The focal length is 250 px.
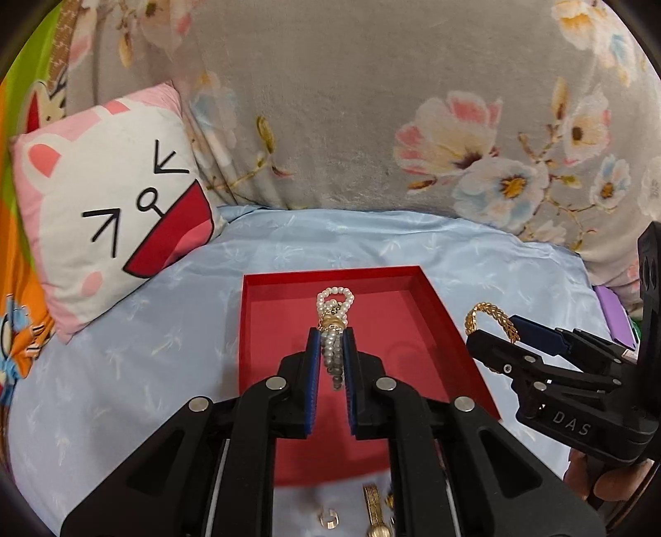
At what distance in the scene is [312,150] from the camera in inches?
15.76

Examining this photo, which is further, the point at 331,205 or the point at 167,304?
the point at 331,205

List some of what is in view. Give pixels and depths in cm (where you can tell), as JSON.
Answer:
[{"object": "cat-face cushion", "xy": [112, 206]}, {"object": "bangle", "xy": [492, 318]}, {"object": "small ring", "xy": [329, 519]}, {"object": "floral blanket", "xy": [372, 103], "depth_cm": 32.7}, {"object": "red tray", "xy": [438, 305], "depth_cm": 30.6}]

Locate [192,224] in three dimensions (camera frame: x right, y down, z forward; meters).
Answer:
(-0.223, -0.071, 0.363)

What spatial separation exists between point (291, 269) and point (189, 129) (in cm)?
34.4

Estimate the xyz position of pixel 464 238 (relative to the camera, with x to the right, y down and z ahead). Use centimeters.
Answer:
(25.7, -5.7, 43.8)

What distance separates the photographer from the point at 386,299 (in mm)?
359

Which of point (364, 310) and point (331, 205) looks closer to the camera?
point (364, 310)

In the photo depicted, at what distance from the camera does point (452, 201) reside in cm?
45.6

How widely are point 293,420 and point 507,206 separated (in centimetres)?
56.8

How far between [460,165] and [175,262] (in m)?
0.51

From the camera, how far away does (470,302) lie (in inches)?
14.27

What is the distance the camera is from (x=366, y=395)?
0.07m

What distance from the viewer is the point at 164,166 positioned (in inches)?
11.91

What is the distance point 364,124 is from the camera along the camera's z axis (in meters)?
0.36

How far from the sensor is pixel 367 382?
77mm

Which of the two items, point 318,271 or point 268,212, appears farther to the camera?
point 268,212

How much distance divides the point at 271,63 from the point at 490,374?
1.780 ft
